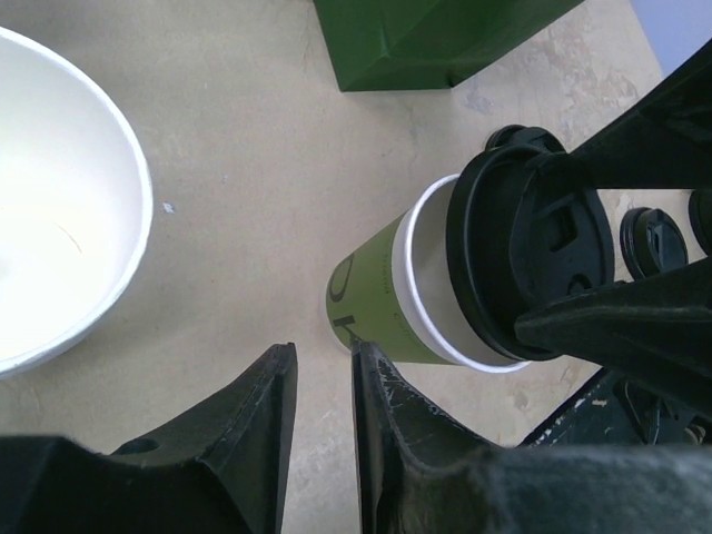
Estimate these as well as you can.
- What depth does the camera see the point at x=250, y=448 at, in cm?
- ~7.7cm.
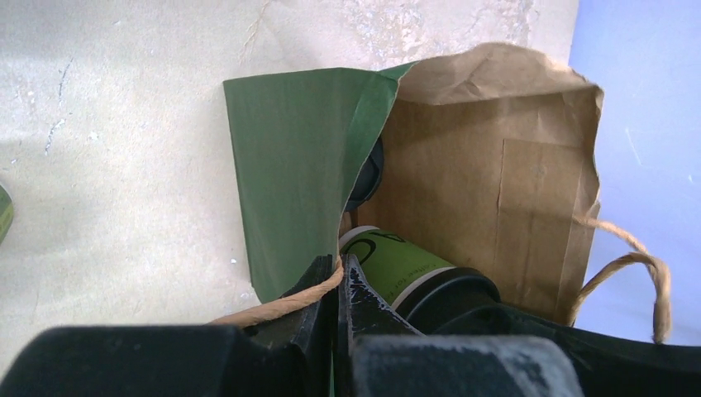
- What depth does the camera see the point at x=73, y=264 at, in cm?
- ~29.8cm.
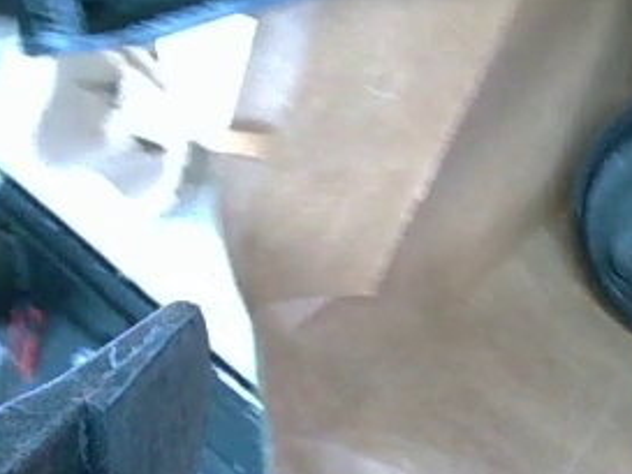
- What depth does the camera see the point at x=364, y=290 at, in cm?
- ~23.6cm.
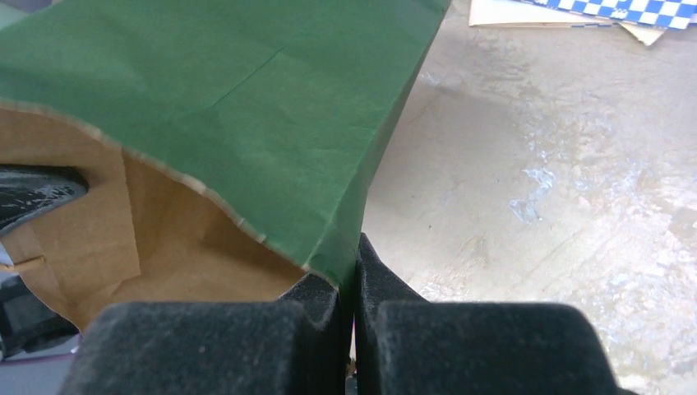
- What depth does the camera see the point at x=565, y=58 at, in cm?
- ~36.2cm.
